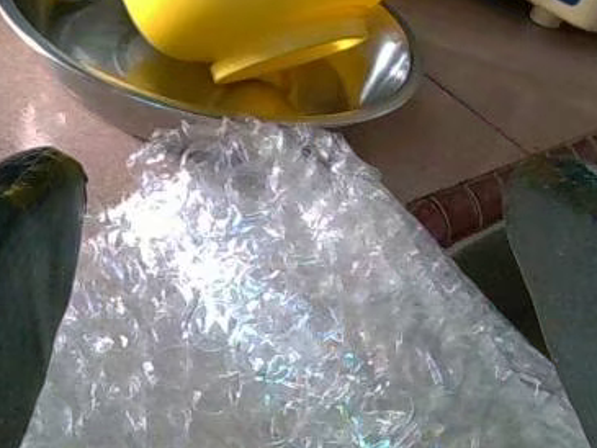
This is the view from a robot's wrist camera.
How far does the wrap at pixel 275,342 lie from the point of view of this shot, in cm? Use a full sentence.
The distance between the lens and the wrap at pixel 275,342 is 13 cm.
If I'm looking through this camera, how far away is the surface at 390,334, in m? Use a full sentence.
From the lens, the surface at 390,334 is about 0.13 m away.
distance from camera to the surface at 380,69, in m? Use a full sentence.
The surface at 380,69 sits 0.25 m from the camera.
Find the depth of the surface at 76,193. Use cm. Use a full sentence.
The distance between the lens and the surface at 76,193 is 9 cm.
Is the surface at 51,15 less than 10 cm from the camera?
No
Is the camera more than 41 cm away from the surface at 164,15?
No
